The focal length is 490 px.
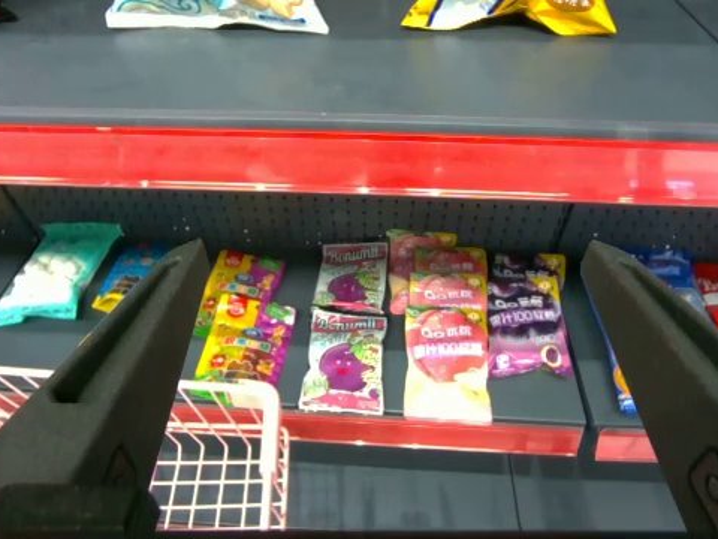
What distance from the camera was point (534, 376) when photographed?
0.651 metres

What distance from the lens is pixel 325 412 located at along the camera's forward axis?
61.3 cm

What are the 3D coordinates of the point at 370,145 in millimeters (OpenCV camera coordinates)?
(7, -77, 306)

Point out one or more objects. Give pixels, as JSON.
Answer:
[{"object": "cart", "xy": [231, 467]}]

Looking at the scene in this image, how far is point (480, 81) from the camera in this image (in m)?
0.356

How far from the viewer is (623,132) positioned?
0.992 feet

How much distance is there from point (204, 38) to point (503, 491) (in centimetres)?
67.0

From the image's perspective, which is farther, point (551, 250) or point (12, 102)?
point (551, 250)

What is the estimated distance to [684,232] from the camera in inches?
30.25

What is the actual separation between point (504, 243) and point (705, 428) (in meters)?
0.744

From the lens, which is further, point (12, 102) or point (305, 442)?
point (305, 442)

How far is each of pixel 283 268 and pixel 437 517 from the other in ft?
1.401

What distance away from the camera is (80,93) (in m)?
0.356

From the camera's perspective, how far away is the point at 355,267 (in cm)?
76.0

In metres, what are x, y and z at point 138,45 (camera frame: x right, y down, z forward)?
(-0.188, -0.190, 0.414)

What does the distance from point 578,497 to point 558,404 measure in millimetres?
164

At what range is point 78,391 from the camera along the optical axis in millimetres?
80
